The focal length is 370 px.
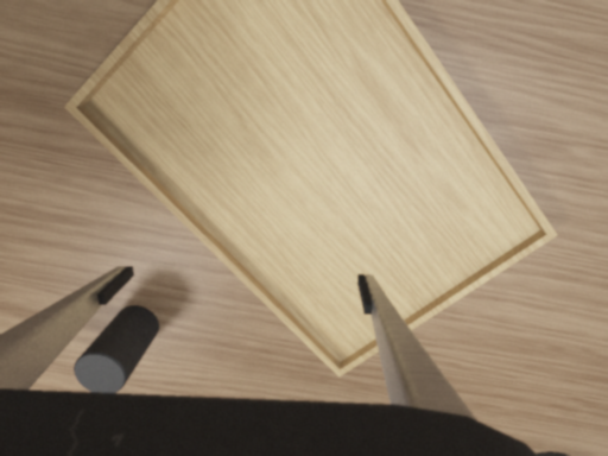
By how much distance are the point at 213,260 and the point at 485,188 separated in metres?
0.232

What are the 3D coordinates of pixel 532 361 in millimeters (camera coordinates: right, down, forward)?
(216, 126, 353)

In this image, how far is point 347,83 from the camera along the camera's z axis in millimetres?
269

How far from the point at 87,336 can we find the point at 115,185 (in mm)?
157

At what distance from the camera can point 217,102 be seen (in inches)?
10.88

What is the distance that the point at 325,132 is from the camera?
28.2cm

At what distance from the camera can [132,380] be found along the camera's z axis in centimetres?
37.4

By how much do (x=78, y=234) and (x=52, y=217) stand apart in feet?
0.080

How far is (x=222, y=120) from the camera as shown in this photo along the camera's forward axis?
28.1 cm

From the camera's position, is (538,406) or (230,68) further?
(538,406)

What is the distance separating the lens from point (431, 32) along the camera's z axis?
259mm

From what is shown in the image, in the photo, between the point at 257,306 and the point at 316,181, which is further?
the point at 257,306

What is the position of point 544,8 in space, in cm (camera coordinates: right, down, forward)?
(16.3, -14.8, 25.3)

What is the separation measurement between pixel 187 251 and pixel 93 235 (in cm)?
8.1

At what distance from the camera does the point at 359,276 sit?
129 mm

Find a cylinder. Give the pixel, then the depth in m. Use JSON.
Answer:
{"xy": [116, 350], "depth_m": 0.288}

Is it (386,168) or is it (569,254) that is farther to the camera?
(569,254)

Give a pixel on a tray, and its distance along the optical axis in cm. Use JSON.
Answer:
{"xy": [314, 158], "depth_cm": 28.9}

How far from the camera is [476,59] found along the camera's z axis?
0.265 meters
